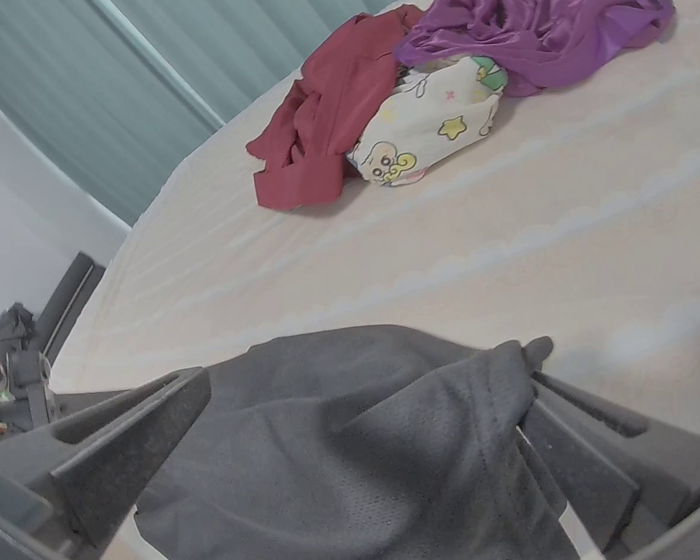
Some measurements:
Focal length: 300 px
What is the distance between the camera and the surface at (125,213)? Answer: Approximately 90.1 in.
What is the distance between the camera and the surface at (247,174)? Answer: Approximately 22.5 in.
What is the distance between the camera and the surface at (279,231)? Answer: Approximately 14.0 in.
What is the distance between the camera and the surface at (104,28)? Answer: Approximately 40.5 in.
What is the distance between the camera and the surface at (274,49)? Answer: Approximately 48.8 in.
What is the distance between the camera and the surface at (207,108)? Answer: Approximately 59.3 in.
